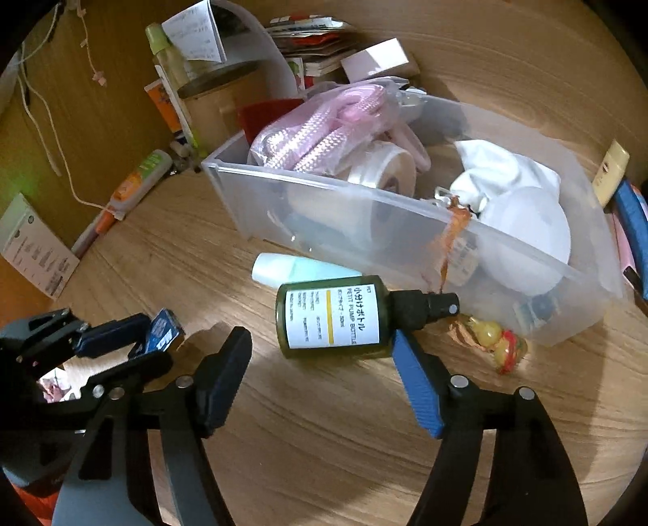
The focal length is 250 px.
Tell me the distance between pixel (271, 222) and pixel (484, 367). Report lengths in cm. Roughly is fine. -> 16 cm
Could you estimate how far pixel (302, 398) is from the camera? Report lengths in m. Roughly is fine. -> 0.13 m
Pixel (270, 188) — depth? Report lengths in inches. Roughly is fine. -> 5 in
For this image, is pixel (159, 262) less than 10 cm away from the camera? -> No
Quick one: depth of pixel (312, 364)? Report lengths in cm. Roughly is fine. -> 14 cm
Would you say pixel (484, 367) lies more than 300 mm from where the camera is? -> No
